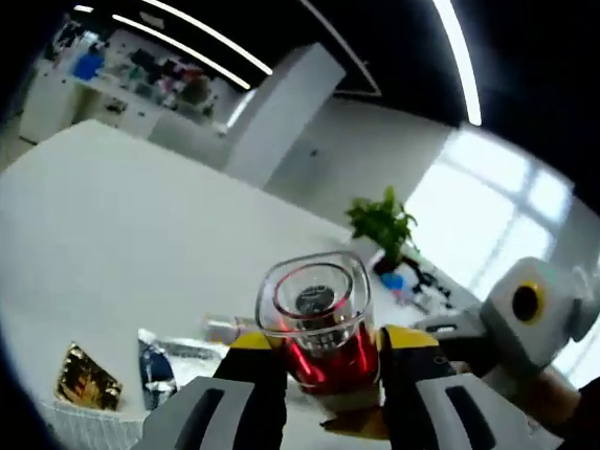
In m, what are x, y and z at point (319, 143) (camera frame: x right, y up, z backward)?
(0.270, 1.192, -3.123)

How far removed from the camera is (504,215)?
147.3 cm

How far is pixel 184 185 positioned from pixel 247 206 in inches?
10.06

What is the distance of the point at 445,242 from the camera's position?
1848 millimetres

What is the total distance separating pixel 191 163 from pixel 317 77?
229.9 cm

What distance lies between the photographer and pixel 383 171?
2.430 m

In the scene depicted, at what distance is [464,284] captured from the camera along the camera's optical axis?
1639 millimetres

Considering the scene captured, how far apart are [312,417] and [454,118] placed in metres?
2.952

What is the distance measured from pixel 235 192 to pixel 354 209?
21.74 inches

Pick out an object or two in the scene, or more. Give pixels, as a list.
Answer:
- white table (96,227)

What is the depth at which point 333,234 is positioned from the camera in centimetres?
124.8

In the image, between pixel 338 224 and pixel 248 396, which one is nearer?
pixel 248 396

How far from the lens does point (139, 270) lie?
0.255 meters

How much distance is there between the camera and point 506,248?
1.409 metres

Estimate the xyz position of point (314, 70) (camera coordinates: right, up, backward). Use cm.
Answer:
(11.7, 193.1, -230.5)

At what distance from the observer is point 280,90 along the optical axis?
2.294 metres

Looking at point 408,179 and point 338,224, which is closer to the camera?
point 408,179

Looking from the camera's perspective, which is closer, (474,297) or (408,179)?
(474,297)
